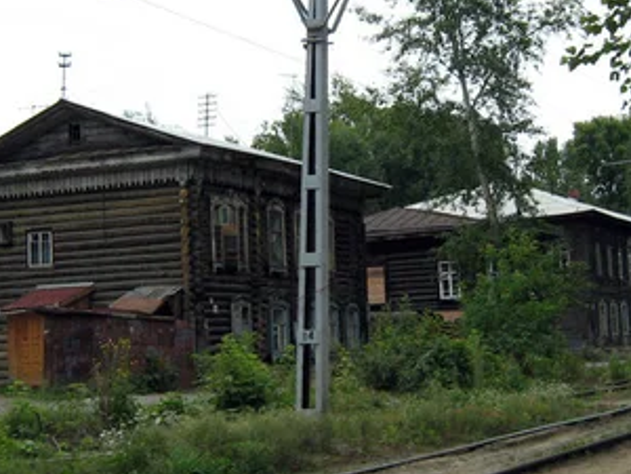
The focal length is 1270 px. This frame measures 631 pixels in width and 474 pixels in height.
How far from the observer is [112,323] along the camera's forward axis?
30797mm

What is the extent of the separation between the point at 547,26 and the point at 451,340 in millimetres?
15028

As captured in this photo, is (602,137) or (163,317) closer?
(163,317)

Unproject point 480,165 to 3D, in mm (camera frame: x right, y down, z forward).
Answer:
(4831, -2092, 37252)

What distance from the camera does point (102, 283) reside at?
35383 millimetres

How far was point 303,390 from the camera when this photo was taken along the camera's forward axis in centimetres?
1625

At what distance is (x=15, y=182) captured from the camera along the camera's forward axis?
3637cm

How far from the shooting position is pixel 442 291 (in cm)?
5234

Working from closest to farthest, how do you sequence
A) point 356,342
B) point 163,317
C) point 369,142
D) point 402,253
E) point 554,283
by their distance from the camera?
1. point 554,283
2. point 163,317
3. point 356,342
4. point 402,253
5. point 369,142

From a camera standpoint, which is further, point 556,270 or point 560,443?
point 556,270

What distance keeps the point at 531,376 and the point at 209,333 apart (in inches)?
403

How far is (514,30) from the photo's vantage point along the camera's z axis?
122 feet

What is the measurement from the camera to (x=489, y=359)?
2562cm

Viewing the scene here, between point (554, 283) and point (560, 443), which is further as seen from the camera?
point (554, 283)

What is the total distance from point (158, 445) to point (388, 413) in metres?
4.55

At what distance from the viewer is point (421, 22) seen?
122ft

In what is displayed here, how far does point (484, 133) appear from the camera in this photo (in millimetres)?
37408

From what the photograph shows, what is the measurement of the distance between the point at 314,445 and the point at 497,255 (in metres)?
13.8

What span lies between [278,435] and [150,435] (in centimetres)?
146

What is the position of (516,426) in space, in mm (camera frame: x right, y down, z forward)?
(2946, 2776, 18666)

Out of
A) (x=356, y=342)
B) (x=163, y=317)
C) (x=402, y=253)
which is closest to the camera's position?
(x=163, y=317)

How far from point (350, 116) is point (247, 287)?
110 feet

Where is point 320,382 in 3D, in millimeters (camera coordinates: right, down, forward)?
(68, 1852, 16264)
